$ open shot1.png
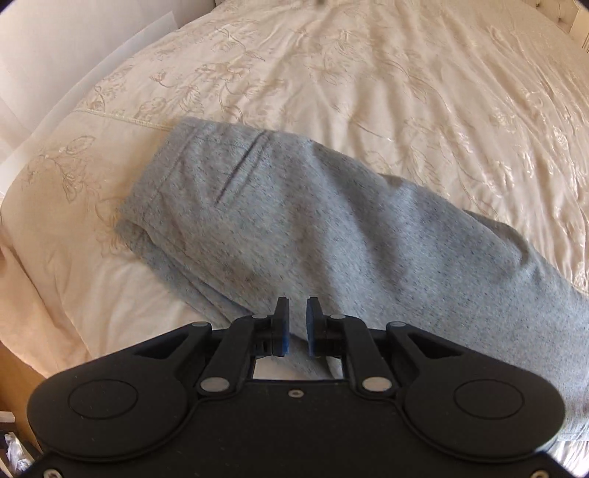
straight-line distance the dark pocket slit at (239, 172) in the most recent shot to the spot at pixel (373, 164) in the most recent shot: 14.5 centimeters
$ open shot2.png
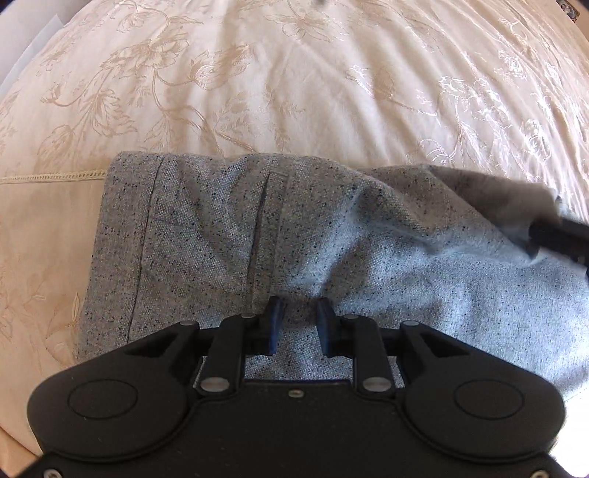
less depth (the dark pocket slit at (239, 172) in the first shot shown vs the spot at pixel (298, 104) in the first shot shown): the dark pocket slit at (239, 172) in the first shot shown
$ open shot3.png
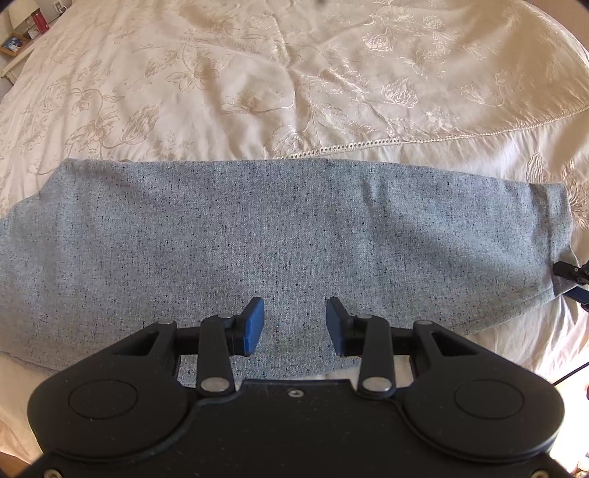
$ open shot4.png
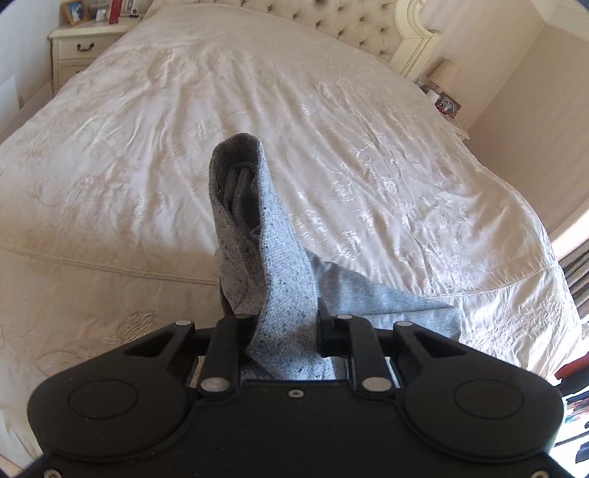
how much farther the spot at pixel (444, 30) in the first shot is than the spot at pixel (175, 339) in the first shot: 37.4 centimeters
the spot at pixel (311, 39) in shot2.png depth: 20.8 centimeters
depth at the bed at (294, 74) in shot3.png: 30.4 centimeters
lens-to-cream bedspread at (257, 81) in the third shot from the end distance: 19.3 centimeters
